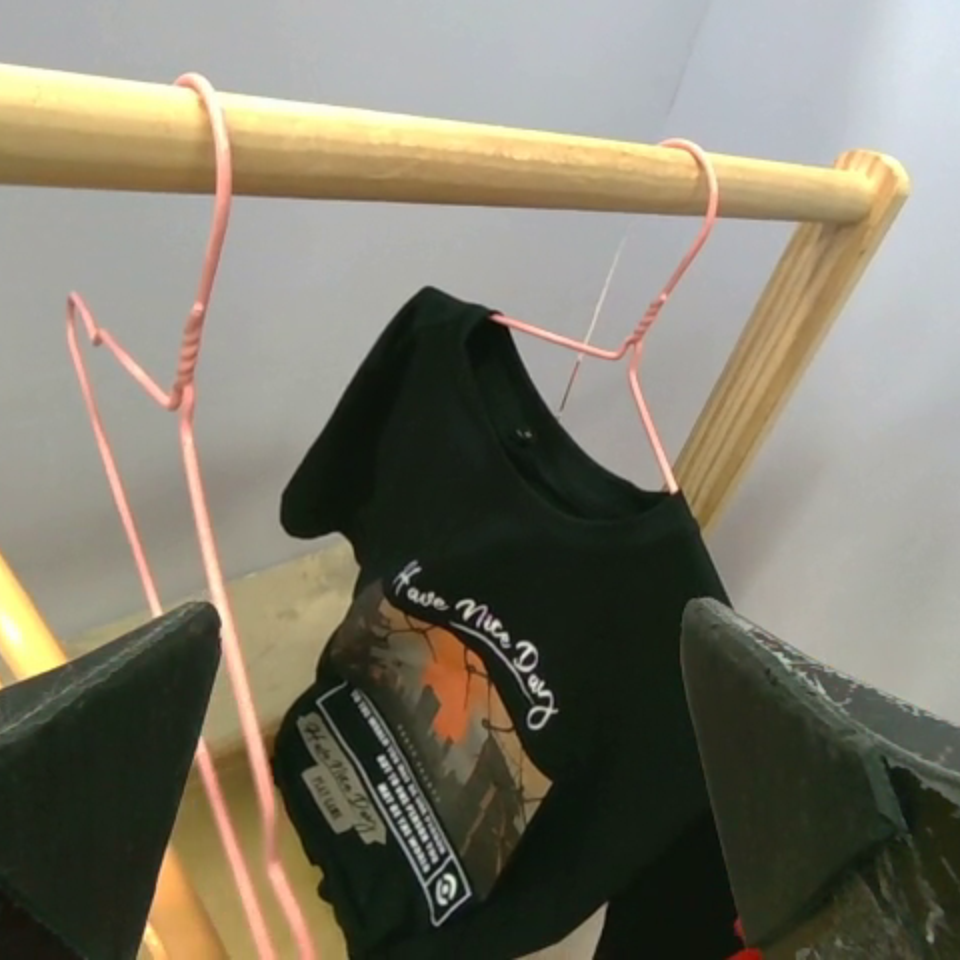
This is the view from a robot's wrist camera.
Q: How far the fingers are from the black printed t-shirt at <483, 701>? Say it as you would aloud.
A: Three hundred seventy-one millimetres
